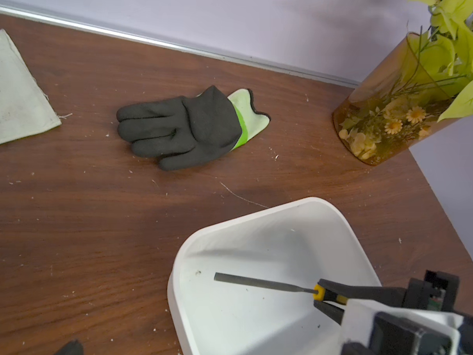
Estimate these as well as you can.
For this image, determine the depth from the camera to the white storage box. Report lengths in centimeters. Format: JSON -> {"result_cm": 28.9}
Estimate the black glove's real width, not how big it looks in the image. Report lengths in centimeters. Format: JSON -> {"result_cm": 9.8}
